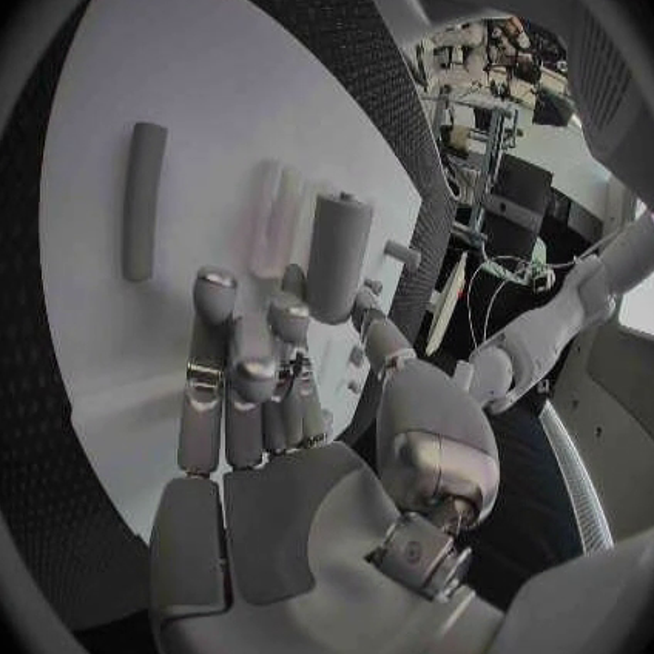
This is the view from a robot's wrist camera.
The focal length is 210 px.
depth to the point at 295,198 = 4.9 inches
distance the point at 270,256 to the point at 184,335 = 2.6 inches
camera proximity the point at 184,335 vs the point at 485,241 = The point at 184,335
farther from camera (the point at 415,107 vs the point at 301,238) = The point at 415,107
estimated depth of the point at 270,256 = 5.0 inches
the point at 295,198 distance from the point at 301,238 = 0.9 inches
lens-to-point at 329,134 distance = 4.8 inches
